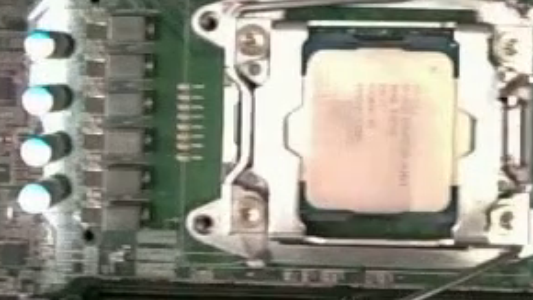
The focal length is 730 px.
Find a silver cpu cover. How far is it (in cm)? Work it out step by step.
Location: (377, 120)
Edge pixels: (225, 121), (532, 130)
Size in pixels = √((532 - 225)² + (130 - 121)²) = 307 px
Physical size ≈ 8.3 cm
Depth = focal length · physical size / size in pixels = 730 · 8.3 / 307 = 19.7 cm
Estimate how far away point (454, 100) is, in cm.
19.3
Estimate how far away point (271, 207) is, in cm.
19.5
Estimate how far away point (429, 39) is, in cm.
19.7
